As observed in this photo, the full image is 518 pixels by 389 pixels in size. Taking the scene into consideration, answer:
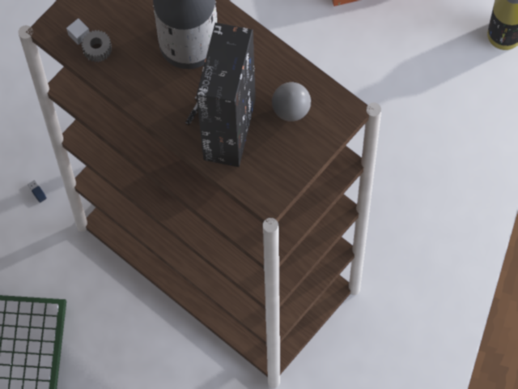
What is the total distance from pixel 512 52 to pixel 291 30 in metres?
0.333

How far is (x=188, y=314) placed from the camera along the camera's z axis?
2.681 m

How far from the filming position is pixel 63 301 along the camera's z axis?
8.780 feet

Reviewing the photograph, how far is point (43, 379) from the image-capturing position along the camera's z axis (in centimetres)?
263.3

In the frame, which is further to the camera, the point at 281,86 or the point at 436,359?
the point at 436,359

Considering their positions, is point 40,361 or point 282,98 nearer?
point 282,98

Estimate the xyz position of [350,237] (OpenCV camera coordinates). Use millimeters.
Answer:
(133, 61, 2720)

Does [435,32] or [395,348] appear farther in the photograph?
[435,32]

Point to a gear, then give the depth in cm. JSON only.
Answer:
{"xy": [93, 40], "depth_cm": 211.6}

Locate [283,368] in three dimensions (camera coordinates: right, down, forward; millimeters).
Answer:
(35, 243, 2636)

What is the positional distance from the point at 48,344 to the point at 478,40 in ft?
2.584

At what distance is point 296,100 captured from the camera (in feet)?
6.735

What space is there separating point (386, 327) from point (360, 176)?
454 mm

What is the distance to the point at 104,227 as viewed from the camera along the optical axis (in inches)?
106.85

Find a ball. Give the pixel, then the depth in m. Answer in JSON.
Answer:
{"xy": [290, 101], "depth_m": 2.052}

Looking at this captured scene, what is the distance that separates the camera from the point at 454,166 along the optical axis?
9.045 feet

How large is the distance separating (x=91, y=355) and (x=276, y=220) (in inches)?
27.34

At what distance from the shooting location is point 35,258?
2715mm

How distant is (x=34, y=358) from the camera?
2643 mm
